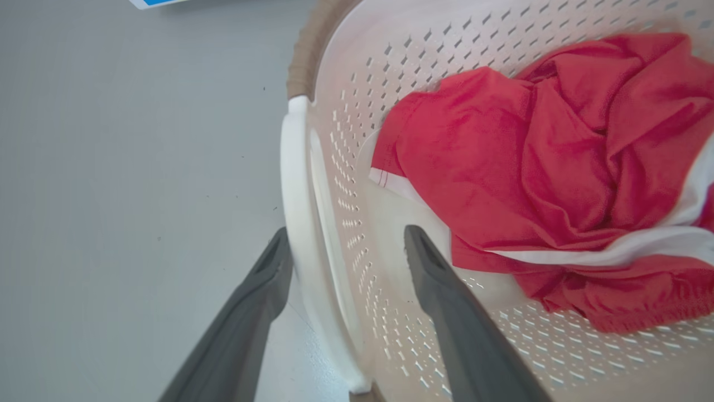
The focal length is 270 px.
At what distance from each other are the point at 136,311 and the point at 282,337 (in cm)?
14.7

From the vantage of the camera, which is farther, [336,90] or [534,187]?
[534,187]

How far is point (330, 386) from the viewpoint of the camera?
253mm

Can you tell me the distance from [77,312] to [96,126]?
190 millimetres

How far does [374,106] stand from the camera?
8.23 inches

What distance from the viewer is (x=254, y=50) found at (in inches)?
10.51

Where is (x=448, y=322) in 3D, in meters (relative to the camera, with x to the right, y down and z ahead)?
(0.024, 0.033, 0.068)

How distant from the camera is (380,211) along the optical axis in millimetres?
248

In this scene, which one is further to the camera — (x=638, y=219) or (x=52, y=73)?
(x=52, y=73)

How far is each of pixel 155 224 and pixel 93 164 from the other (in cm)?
9.2

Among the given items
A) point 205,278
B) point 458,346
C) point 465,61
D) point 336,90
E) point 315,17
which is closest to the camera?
point 458,346

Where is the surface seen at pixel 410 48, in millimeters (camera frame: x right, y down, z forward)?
(35, -89, 166)

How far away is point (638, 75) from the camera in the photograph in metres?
0.165

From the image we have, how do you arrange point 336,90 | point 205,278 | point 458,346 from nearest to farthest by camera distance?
point 458,346 → point 336,90 → point 205,278

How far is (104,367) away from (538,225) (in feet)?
1.360

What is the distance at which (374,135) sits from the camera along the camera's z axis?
24.7 cm

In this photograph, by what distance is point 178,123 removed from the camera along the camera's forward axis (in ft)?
0.879

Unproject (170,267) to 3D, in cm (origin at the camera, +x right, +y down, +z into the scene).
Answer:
(-17.9, 7.3, 26.2)

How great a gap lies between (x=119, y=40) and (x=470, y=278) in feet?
1.376

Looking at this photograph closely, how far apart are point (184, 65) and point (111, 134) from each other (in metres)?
0.103

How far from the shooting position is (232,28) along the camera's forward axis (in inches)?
10.56

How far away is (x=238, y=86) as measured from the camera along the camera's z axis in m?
0.267

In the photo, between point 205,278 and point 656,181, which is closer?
point 656,181
